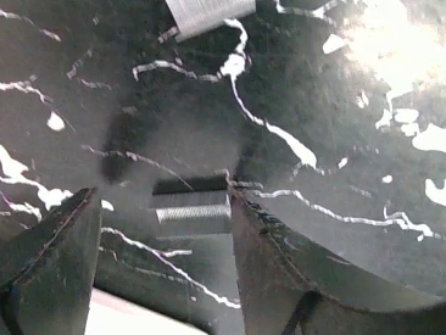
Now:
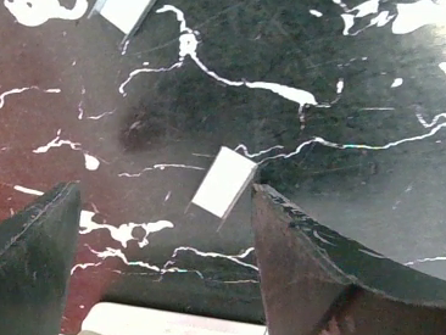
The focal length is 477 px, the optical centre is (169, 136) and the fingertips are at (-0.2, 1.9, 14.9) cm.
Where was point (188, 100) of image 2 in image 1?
[200, 113]
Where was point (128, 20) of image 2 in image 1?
[187, 12]
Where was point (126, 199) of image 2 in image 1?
[75, 169]
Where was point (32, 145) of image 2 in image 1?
out of view
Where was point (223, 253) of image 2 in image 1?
[149, 246]
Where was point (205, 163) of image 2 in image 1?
[182, 171]
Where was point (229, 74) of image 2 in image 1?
[255, 110]
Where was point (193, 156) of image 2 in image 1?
[173, 161]
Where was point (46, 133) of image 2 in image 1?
[15, 72]
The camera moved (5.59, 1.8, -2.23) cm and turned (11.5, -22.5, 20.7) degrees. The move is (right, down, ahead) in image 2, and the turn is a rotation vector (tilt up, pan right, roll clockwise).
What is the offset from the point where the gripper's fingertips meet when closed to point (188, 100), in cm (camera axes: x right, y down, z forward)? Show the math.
Same point in image 1: (200, 113)
Lens distortion: small
Without the rotation = (200, 113) rotated by (-11.5, 22.5, -20.7) degrees = (408, 164)
Shift in x = 408 - 188 = 220 px
Pixels from centre = 408 - 169 = 239 px
Depth = (focal length · move right - pixels from centre · move ahead) / shift = (477 · 5.59 - 239 · (-2.23)) / 220 = (2666.43 - (-532.97)) / 220 = 3199.4 / 220 = 14.5 cm
Right of the camera = (x - centre x) · depth / focal length = (188 - 169) · 14.5 / 477 = 0.6 cm
Down from the camera = (y - centre y) · depth / focal length = (100 - 136) · 14.5 / 477 = -1.1 cm
Offset = (right, down, depth) - fingertips = (0.6, -1.1, 14.5) - (-0.2, 1.9, 14.9) = (0.8, -3.0, -0.4) cm
Is that point where the fingertips would close? no
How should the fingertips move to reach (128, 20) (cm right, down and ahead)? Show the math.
Same point in image 1: (187, 12)
Lens distortion: small
Without the rotation = (187, 12) rotated by (-11.5, 22.5, -20.7) degrees = (348, 71)
Shift in x = 348 - 128 = 220 px
Pixels from centre = 348 - 169 = 179 px
Depth = (focal length · move right - pixels from centre · move ahead) / shift = (477 · 5.59 - 179 · (-2.23)) / 220 = (2666.43 - (-399.17)) / 220 = 3065.6 / 220 = 13.9 cm
Right of the camera = (x - centre x) · depth / focal length = (128 - 169) · 13.9 / 477 = -1.2 cm
Down from the camera = (y - centre y) · depth / focal length = (20 - 136) · 13.9 / 477 = -3.4 cm
Offset = (right, down, depth) - fingertips = (-1.2, -3.4, 13.9) - (-0.2, 1.9, 14.9) = (-1.0, -5.3, -1.0) cm
Is that point where the fingertips would close? no
